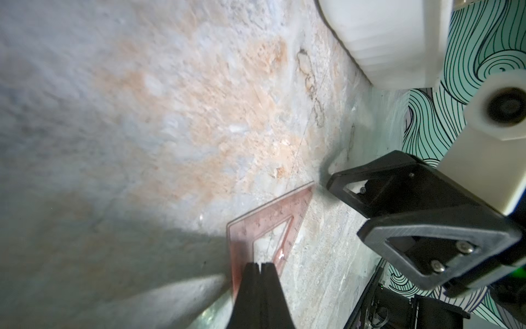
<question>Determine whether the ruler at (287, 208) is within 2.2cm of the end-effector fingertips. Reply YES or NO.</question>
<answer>NO</answer>
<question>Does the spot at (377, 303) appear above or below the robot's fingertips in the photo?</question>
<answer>below</answer>
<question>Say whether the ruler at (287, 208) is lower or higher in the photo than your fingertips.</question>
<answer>higher</answer>
